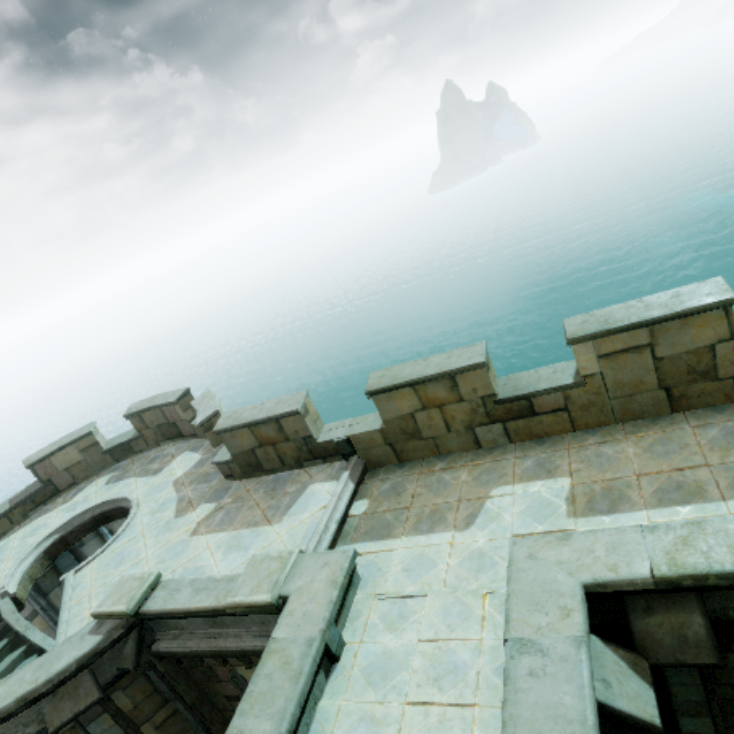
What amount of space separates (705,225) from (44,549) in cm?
8426

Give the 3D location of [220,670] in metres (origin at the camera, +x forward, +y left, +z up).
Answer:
(9.58, 2.79, -5.77)

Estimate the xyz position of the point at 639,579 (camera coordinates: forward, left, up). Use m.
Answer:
(5.57, -2.94, -2.32)

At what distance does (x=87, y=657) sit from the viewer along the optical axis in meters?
8.53

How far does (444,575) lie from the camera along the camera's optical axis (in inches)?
294

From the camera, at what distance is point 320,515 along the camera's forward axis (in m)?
9.54

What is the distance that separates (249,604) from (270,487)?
12.1 feet

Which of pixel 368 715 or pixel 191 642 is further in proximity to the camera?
pixel 191 642

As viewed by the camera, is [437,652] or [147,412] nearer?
[437,652]

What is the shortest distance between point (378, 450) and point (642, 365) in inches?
201

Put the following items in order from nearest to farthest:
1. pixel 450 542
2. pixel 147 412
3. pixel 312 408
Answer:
1. pixel 450 542
2. pixel 312 408
3. pixel 147 412

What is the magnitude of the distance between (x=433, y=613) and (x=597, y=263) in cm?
8123

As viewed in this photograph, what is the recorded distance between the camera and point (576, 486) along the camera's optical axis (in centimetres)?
805

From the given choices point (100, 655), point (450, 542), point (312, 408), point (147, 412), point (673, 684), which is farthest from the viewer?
point (147, 412)

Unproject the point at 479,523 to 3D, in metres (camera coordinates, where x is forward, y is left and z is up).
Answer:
(8.17, -1.79, -2.51)

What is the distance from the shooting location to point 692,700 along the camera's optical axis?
604 centimetres

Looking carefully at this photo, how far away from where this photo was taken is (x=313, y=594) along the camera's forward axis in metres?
7.39

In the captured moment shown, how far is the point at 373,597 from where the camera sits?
766 centimetres

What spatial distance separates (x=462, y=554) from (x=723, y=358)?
5004mm

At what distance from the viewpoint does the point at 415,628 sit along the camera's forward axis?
6.88m

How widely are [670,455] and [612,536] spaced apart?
237cm

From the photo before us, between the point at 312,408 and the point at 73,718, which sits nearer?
the point at 73,718

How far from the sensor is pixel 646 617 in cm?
561
